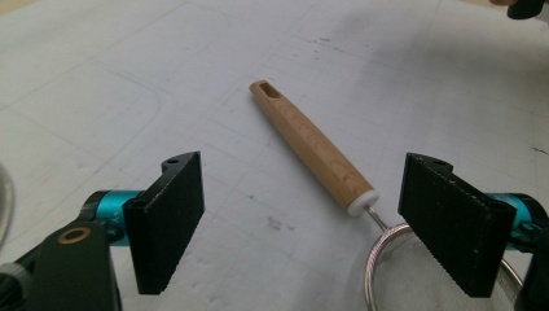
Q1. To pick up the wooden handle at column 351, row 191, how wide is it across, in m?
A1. Best guess: 0.020 meters.

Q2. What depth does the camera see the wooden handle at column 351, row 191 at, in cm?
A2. Roughly 14.8 centimeters from the viewpoint.

